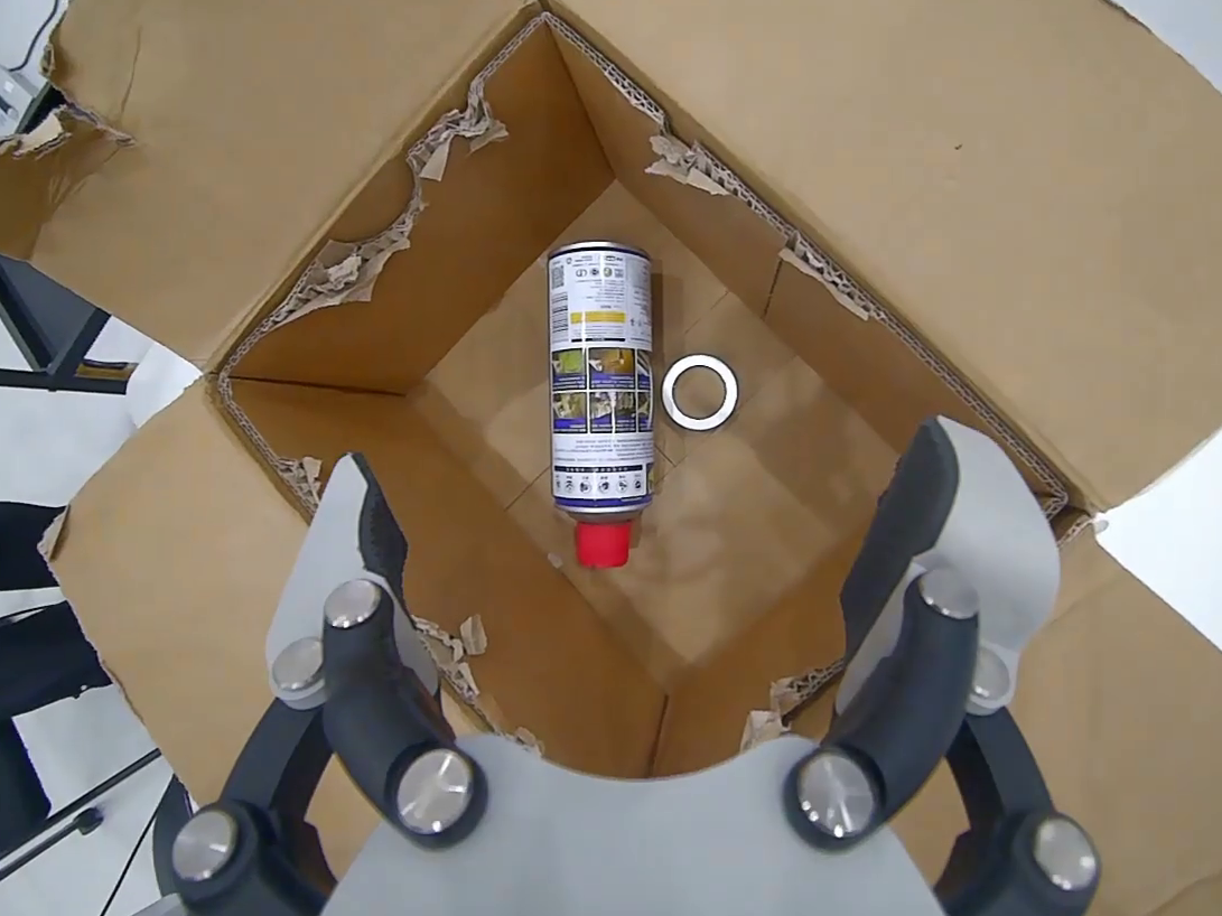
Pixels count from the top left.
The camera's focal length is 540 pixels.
The width of the spray can is 63 millimeters.
When the spray can and the cardboard box are compared by distance to the camera, the closer is the cardboard box.
Lengthwise, the spray can comes in at around 199 millimeters.
